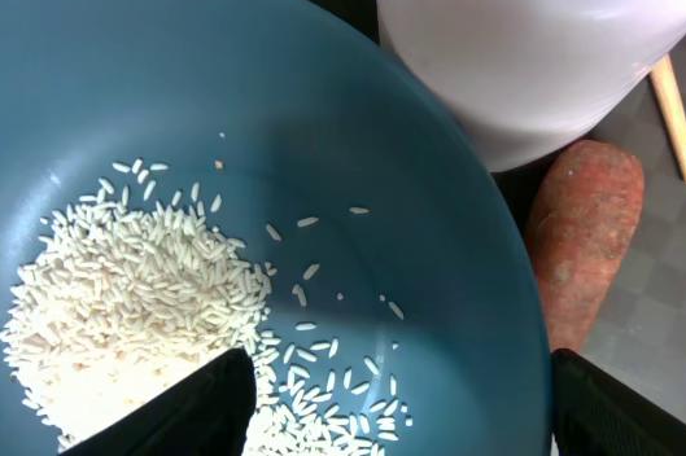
[request] How far sideways, vertically and forward or back is the large blue bowl at <126, 73> from the tool tip?
[reply] left by 7 cm, then up by 6 cm, then forward by 5 cm
